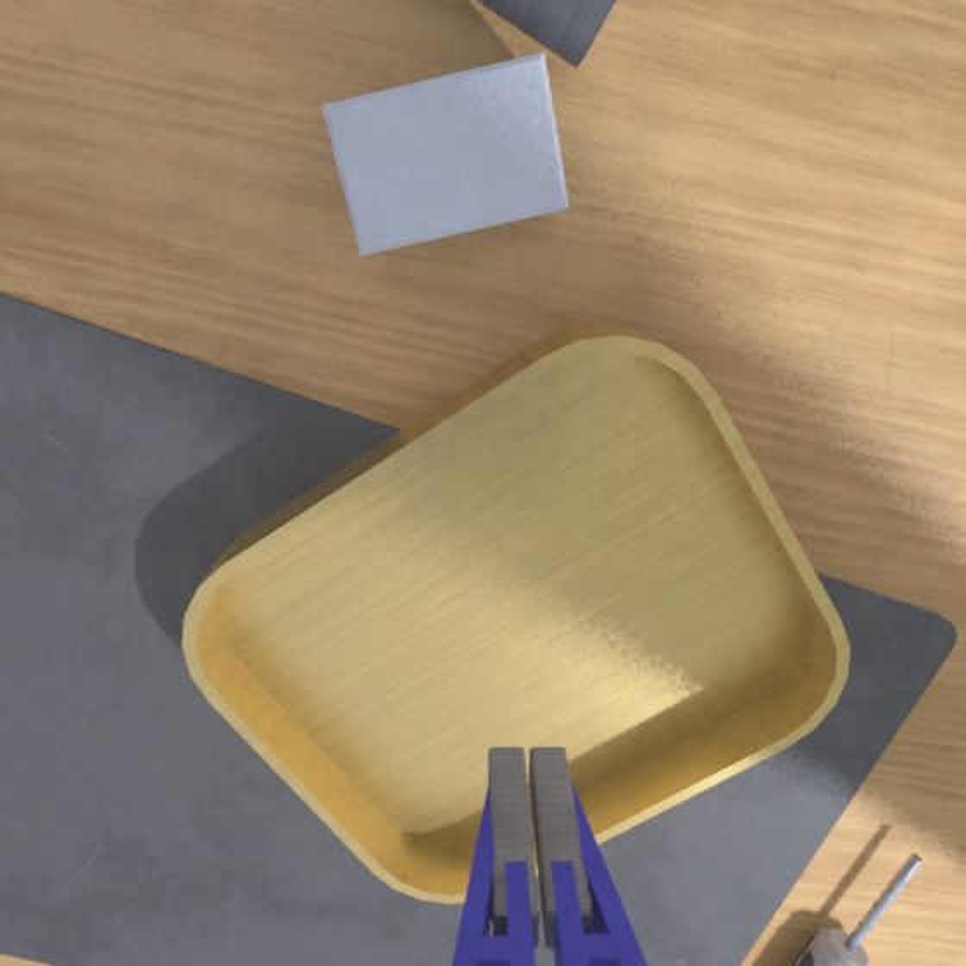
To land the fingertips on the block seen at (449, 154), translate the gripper 0.015 metres to the left, 0.111 metres up and 0.072 metres forward.
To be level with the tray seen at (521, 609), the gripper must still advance 0.094 metres.
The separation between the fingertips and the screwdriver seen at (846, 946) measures 0.237 metres.
